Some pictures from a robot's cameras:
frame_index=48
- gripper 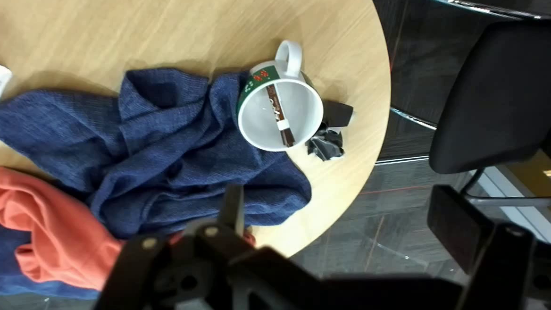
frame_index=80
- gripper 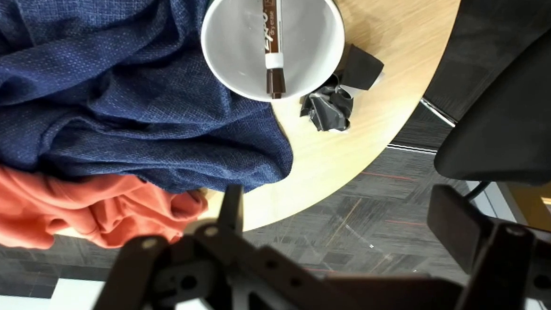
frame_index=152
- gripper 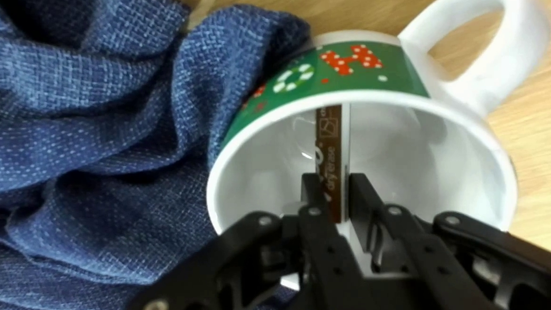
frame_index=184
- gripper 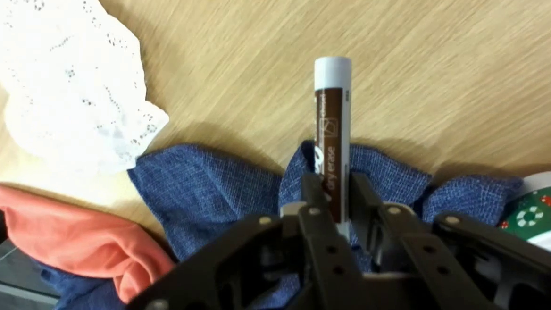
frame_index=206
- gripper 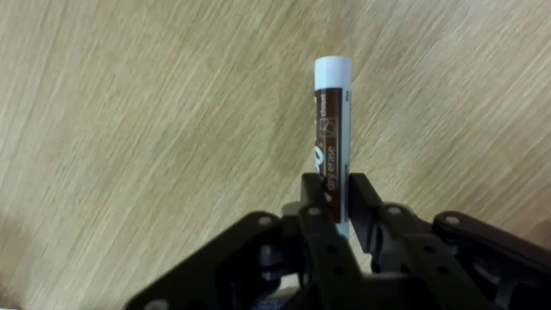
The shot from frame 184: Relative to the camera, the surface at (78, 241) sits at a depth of 462 mm.
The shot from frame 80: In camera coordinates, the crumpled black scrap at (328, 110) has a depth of 416 mm.
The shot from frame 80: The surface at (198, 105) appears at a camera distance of 362 mm.
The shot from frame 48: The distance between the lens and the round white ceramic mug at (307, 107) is 520 mm.
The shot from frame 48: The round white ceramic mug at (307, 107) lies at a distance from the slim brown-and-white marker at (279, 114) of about 47 mm.
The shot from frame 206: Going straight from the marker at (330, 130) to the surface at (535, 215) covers 134 mm.
